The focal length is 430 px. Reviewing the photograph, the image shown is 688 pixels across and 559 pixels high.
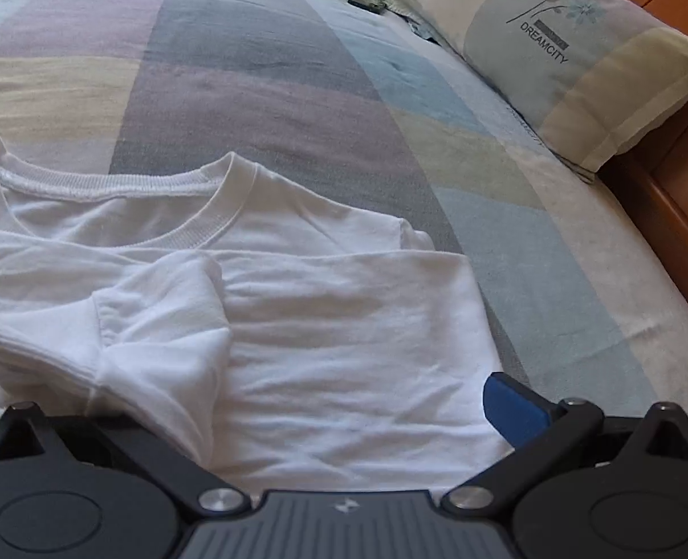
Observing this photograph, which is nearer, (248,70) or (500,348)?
(500,348)

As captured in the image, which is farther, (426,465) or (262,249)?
(262,249)

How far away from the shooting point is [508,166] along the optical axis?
45.7 cm

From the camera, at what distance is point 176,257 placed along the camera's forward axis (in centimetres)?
17.3

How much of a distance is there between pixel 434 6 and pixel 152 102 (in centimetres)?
71.8

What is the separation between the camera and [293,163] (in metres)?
0.29

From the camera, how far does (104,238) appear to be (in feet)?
0.61

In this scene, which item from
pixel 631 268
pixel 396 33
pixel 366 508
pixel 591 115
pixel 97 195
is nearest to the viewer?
pixel 366 508

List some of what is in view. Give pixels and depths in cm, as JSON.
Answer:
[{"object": "white sleeve", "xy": [122, 335], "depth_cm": 12.3}, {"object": "white sweatshirt", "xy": [340, 322], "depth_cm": 20.9}]

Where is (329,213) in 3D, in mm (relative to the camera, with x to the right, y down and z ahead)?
(-9, -41, 263)

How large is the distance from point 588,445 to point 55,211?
0.782 ft

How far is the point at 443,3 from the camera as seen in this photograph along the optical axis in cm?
70.8

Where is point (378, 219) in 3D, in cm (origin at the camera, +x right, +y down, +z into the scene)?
(2.2, -3.8, 26.8)

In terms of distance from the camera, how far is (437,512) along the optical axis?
0.06m

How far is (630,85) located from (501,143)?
0.26 meters

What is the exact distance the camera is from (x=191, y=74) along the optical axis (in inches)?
12.32

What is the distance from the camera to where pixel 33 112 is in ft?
0.71

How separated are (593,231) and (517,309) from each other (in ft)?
0.86
